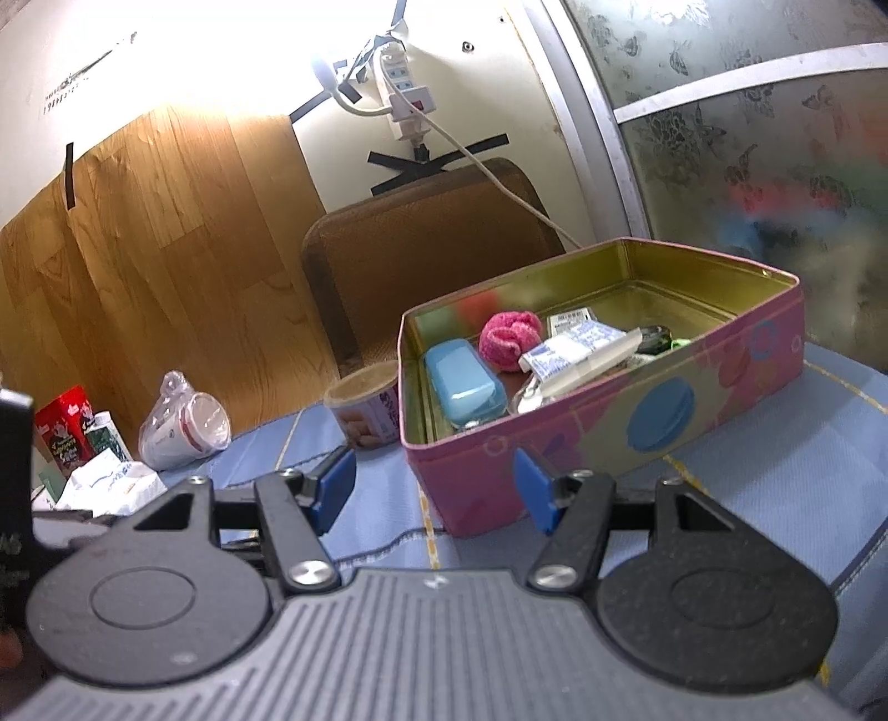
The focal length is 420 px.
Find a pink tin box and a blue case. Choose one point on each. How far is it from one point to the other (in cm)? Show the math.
Pink tin box: pixel (610, 422), depth: about 21.0 cm
Blue case: pixel (463, 383), depth: about 33.7 cm
Difference across the image: about 7.3 cm
Depth difference = 33.7 - 21.0 = 12.7 cm
Straight-line distance = sqrt(difference across the image^2 + depth difference^2) = sqrt(7.3^2 + 12.7^2) = 14.6 cm
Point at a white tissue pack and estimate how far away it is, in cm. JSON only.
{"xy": [111, 483], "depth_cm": 35.2}
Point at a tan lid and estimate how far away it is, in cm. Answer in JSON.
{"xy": [366, 384], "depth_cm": 38.5}
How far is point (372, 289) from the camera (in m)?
0.58
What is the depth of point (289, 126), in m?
0.52
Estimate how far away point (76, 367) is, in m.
0.54
